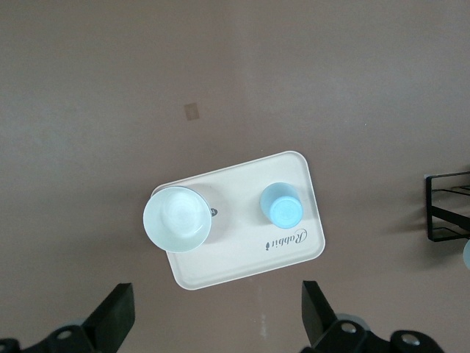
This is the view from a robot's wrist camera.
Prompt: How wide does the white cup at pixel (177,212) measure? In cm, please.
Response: 11.8cm.

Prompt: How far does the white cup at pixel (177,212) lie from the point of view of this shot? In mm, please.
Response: 537mm.

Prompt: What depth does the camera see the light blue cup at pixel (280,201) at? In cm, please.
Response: 46.1cm.

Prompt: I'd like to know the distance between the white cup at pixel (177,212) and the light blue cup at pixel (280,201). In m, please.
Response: 0.199m.

